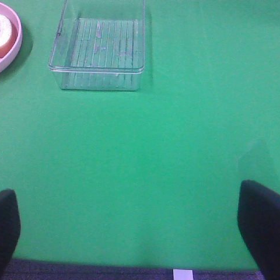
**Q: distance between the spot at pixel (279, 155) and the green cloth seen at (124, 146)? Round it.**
20 cm.

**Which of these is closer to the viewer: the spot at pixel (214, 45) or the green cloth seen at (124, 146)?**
The green cloth seen at (124, 146).

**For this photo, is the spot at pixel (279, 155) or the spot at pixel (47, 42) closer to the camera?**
The spot at pixel (279, 155).

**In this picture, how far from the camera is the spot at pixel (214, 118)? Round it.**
41 cm.

